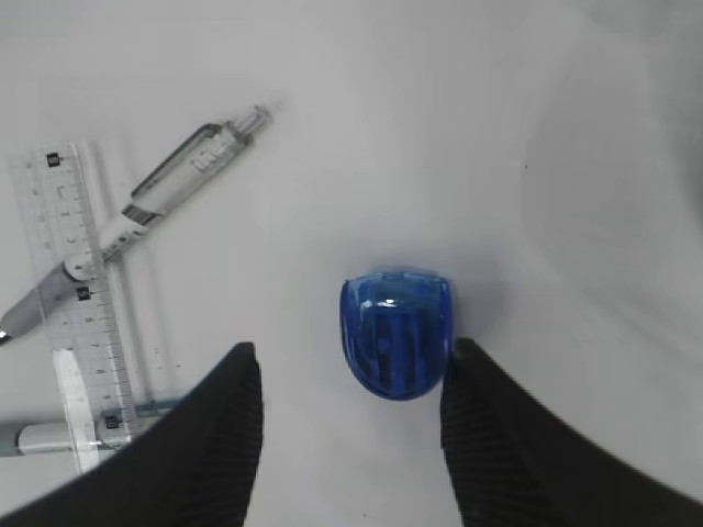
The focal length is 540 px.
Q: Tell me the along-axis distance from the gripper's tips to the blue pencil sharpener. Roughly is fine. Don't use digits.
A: Five centimetres.
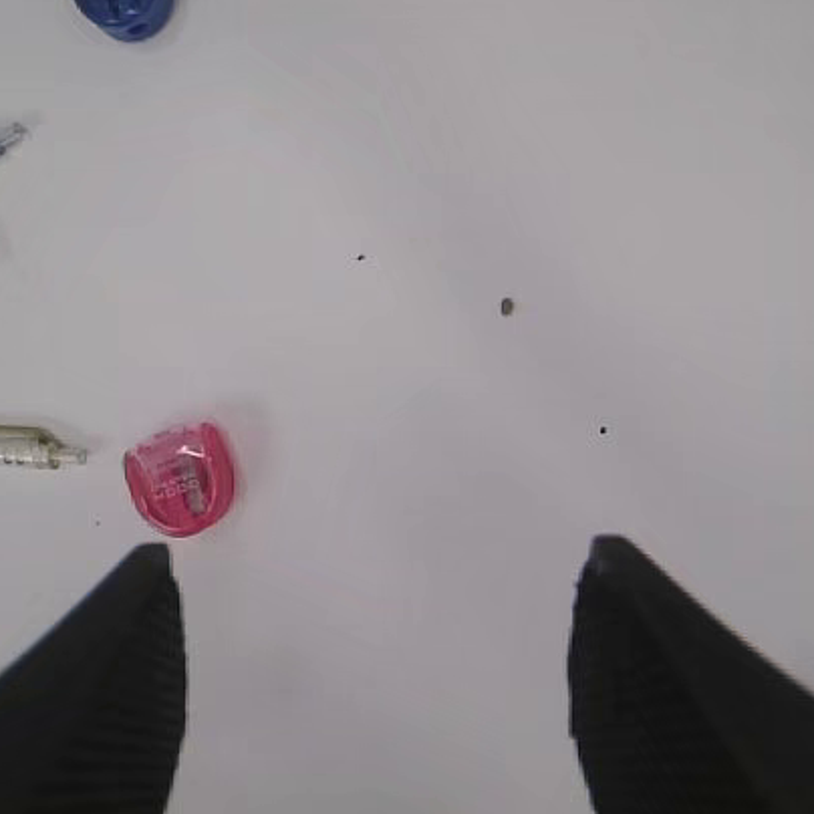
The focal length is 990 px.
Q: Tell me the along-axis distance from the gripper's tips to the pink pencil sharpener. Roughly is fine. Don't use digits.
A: Twenty-two centimetres.
